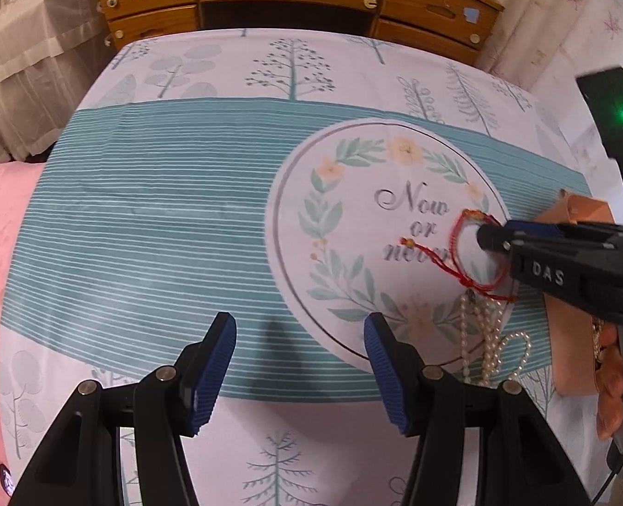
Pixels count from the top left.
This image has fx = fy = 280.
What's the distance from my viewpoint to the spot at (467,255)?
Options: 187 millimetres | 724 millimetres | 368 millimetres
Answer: 187 millimetres
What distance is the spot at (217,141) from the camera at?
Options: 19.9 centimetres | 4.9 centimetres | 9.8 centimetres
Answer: 19.9 centimetres
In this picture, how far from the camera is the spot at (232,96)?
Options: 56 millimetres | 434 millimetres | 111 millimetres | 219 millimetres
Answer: 219 millimetres
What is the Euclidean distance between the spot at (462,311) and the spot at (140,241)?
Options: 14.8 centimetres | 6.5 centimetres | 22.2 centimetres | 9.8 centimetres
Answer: 22.2 centimetres
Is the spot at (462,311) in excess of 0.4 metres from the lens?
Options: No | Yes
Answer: No
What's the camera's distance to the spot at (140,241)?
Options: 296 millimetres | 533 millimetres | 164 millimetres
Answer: 164 millimetres
